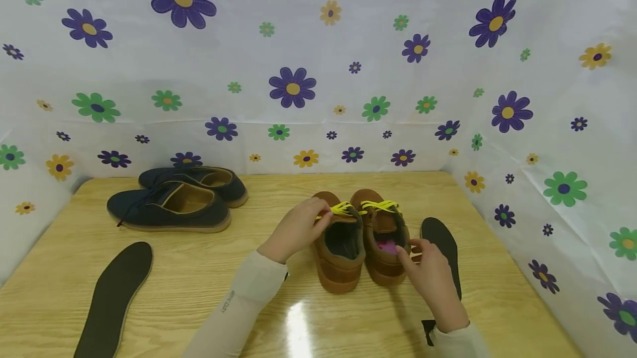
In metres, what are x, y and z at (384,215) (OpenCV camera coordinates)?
(0.119, 0.089, 0.548)

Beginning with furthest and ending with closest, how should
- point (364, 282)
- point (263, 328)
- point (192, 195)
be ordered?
point (192, 195), point (364, 282), point (263, 328)

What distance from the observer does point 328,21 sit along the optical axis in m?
0.464

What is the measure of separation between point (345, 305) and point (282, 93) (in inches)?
19.27

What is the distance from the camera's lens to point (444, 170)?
802mm

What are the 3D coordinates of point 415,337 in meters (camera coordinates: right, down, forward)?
(0.153, 0.309, 0.447)

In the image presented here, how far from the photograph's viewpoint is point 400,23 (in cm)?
49.4

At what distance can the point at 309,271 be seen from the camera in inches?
20.40

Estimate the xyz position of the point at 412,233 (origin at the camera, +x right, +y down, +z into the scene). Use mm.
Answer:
(203, 148, 615)

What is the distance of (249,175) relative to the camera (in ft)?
2.284

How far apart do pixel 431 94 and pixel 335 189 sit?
0.359m

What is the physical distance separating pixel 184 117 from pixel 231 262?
1.174ft

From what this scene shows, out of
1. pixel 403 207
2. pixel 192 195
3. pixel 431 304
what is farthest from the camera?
pixel 403 207

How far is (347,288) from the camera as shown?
0.479 m

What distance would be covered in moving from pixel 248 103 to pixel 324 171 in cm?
29.3

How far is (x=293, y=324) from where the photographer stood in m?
0.438

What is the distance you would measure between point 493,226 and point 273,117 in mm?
607

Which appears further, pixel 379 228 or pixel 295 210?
pixel 379 228

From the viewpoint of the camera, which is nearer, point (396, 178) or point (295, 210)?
point (295, 210)

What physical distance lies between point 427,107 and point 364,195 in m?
0.292

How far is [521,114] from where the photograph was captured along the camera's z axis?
20.94 inches

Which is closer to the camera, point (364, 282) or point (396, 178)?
point (364, 282)

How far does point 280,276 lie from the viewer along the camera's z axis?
362mm
